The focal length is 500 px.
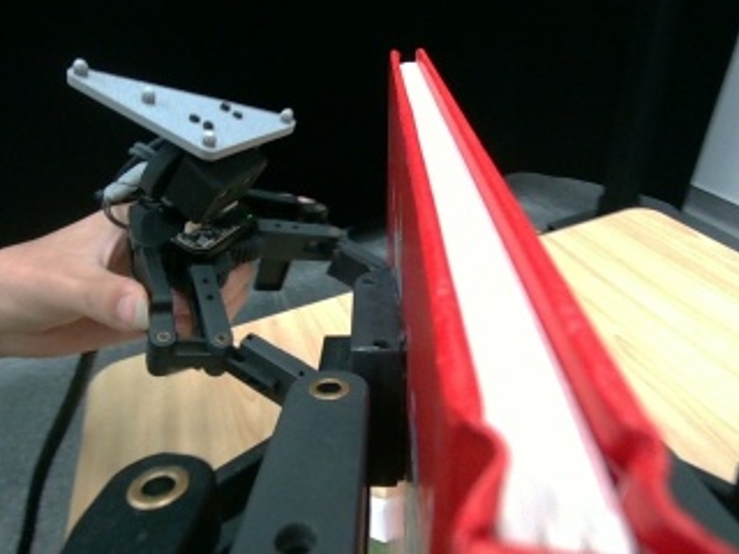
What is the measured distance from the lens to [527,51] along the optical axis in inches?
56.68

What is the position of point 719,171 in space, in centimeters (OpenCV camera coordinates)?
(111.9, -33.6, 156.8)

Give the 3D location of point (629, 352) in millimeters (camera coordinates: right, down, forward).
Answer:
(203, 59, 386)

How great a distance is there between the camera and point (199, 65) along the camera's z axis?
3.715 ft

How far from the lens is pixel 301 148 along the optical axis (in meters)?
1.35

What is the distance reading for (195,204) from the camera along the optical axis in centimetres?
22.2

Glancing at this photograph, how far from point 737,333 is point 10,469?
1.34m

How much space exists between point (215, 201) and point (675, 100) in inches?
59.19

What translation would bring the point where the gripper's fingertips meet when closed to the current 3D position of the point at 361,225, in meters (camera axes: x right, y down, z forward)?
(-0.036, -0.172, 1.496)

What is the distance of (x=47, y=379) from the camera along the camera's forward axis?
1.33 metres

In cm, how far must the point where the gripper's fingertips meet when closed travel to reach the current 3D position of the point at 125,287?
16.3

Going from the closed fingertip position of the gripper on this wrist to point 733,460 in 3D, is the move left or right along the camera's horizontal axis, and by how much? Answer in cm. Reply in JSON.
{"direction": "right", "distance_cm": 21.3}

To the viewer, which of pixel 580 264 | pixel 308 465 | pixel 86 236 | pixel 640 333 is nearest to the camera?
pixel 308 465

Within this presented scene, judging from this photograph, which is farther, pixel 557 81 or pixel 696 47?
pixel 557 81

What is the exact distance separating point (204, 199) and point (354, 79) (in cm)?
118.1

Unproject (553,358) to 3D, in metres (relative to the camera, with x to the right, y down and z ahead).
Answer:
(0.021, 0.009, 0.056)

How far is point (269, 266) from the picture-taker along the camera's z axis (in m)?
0.29

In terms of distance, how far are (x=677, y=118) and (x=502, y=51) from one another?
1.698 feet

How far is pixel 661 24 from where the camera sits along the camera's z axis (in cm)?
124.2

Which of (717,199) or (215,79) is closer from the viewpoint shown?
(215,79)

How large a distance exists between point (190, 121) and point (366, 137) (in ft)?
4.08

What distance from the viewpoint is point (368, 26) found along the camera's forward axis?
123.3 centimetres

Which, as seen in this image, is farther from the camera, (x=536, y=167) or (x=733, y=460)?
(x=536, y=167)

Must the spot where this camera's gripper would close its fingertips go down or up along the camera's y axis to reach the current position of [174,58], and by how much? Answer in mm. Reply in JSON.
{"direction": "up", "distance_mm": 487}

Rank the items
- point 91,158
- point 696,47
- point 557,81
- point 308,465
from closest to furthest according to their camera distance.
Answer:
point 308,465 < point 91,158 < point 696,47 < point 557,81

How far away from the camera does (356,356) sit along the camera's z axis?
0.302ft

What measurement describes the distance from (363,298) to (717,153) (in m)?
1.86
